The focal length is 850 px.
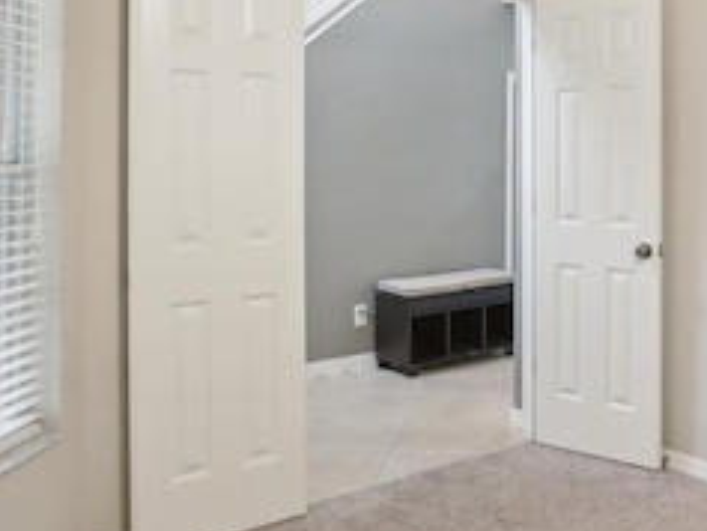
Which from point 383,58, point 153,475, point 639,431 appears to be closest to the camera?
point 153,475

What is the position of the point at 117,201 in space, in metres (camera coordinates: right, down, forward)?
(-0.77, -0.24, 3.00)

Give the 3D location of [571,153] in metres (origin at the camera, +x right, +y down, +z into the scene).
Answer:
(1.02, -0.52, 3.82)

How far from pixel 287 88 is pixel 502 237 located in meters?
3.29

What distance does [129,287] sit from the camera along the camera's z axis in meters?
3.00

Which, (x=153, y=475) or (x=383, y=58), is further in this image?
(x=383, y=58)

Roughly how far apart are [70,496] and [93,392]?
1.05ft

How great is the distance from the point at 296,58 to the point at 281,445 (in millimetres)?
1444

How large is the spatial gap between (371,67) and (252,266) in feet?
8.64

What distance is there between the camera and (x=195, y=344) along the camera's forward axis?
315cm

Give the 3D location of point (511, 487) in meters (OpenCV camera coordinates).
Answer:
(0.67, 0.89, 3.60)

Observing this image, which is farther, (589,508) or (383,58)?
(383,58)

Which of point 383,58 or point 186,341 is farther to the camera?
point 383,58

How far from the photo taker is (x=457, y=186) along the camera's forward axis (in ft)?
19.3

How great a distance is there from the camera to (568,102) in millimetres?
3802

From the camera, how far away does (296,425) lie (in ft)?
11.1

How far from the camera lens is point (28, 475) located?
2786 mm

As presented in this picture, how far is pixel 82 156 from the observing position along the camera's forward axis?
2881 mm

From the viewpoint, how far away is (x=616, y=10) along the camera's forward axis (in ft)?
11.7

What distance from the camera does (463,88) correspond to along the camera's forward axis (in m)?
5.82

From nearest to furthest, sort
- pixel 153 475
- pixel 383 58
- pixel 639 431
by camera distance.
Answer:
pixel 153 475 → pixel 639 431 → pixel 383 58

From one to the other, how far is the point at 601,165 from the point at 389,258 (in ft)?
7.15

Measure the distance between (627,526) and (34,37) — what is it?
2.64 meters
